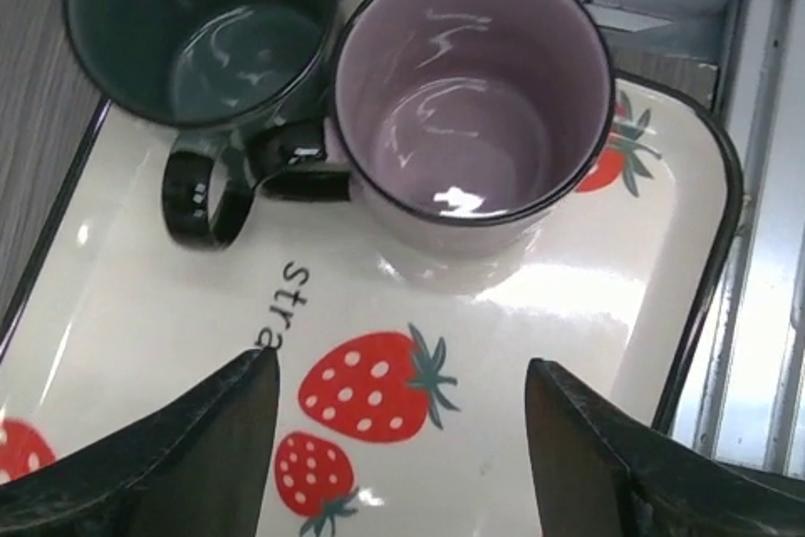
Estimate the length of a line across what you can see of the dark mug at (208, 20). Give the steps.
Actual size ≈ 8.9 cm
Edges: (66, 20), (339, 20)
Size in pixels = 339 - 66 = 273 px
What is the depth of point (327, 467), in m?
0.300
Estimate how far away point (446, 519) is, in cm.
29.6
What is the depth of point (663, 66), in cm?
31.6
